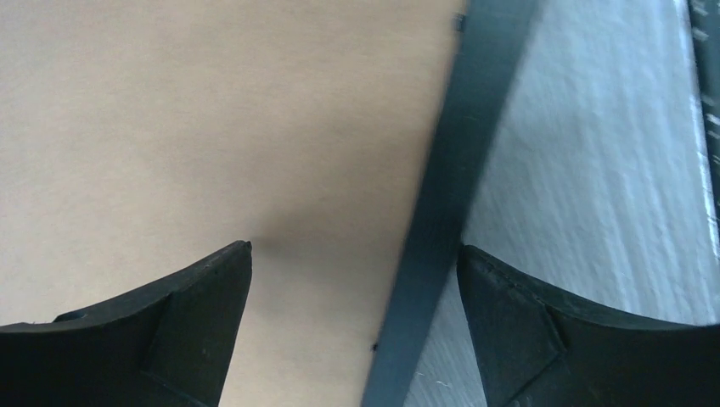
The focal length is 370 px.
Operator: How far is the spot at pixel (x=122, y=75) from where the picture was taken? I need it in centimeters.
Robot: 15.2 cm
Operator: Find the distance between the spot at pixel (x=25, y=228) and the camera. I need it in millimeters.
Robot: 203 mm
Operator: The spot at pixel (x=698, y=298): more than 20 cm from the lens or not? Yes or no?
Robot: no
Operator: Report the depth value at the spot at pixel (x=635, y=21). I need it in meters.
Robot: 0.108 m
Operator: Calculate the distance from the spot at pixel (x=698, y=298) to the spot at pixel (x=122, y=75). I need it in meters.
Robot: 0.242 m
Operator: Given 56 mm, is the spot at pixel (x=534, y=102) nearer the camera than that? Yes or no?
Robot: no
